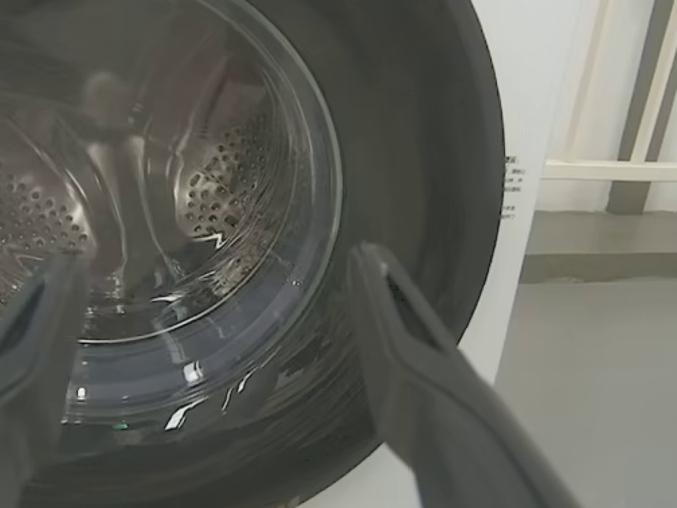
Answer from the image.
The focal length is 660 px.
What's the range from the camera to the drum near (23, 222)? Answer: Approximately 0.423 metres.
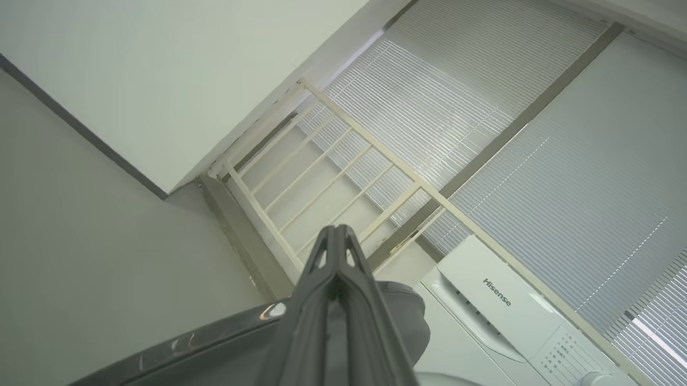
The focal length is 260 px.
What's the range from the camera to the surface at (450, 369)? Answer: Approximately 0.446 metres.
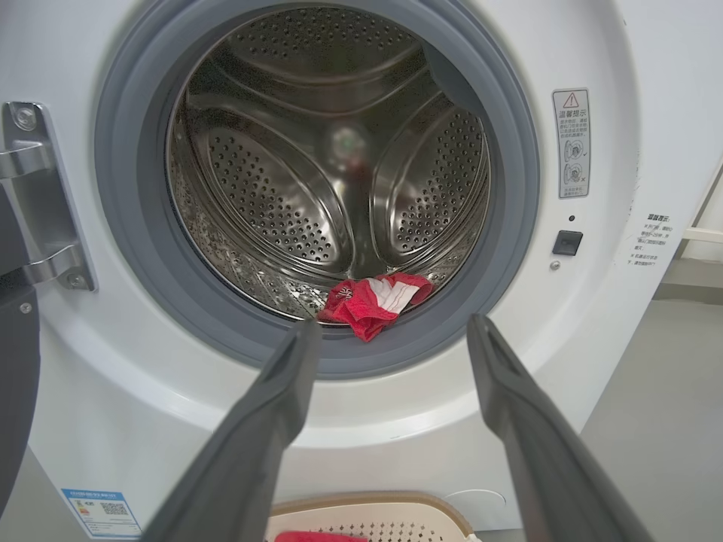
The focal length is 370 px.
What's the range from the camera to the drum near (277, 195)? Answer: Approximately 0.689 metres.
